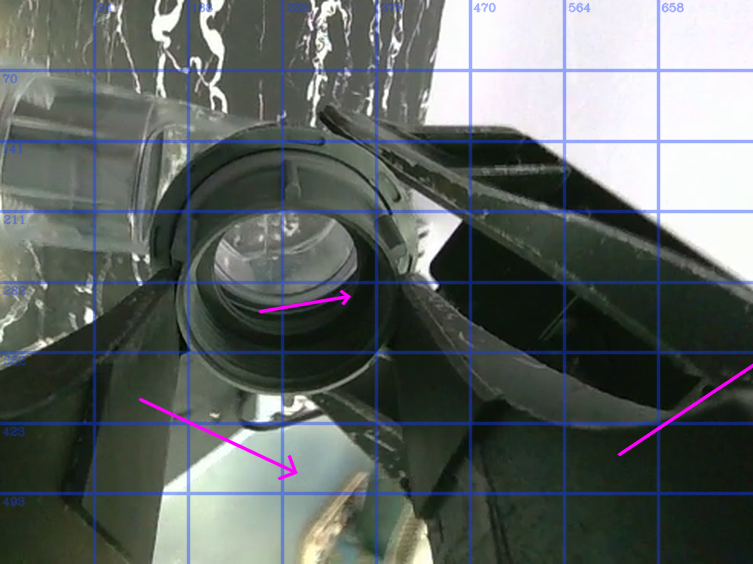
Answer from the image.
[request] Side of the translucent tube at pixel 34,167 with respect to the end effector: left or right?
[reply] Left.
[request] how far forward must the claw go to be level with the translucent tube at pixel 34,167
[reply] ~1.0 inches.
